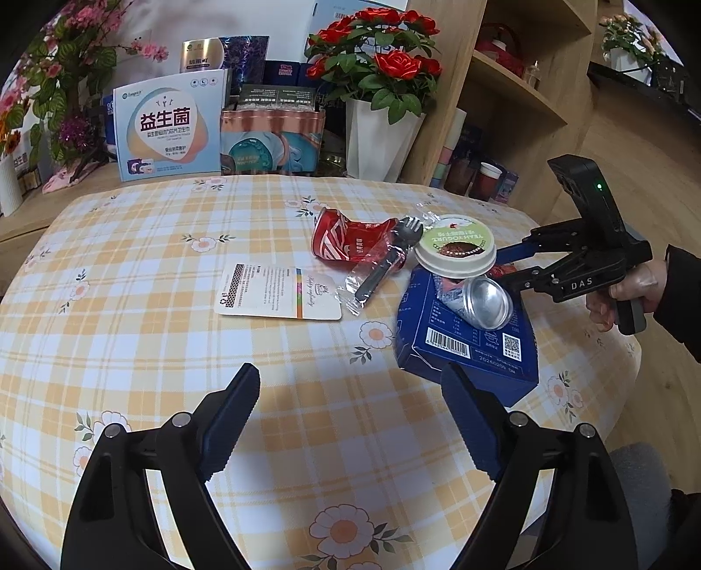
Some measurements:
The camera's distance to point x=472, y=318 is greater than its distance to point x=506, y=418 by 14.3 cm.
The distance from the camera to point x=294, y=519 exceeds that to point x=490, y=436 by 5.5 cm.
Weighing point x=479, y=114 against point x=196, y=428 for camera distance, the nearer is point x=196, y=428.
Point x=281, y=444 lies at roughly 15.6 cm from the camera.
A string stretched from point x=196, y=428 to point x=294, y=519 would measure 11.3 cm.
